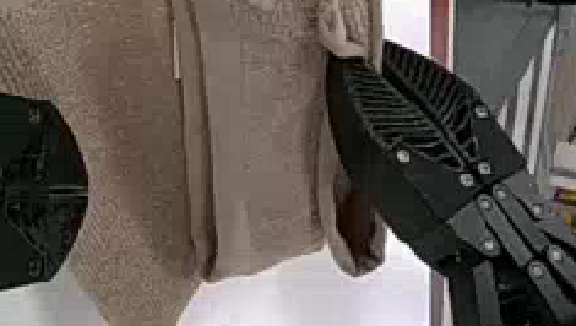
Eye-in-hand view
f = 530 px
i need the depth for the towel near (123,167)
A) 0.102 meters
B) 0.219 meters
B
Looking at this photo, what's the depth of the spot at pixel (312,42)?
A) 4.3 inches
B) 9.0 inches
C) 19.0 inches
B
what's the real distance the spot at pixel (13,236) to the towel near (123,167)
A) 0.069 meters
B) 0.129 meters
A
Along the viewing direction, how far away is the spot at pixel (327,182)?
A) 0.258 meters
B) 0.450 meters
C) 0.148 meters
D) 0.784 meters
A
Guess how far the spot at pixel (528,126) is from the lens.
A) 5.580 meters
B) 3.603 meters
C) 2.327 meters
A
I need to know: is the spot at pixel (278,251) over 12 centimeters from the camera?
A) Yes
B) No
A
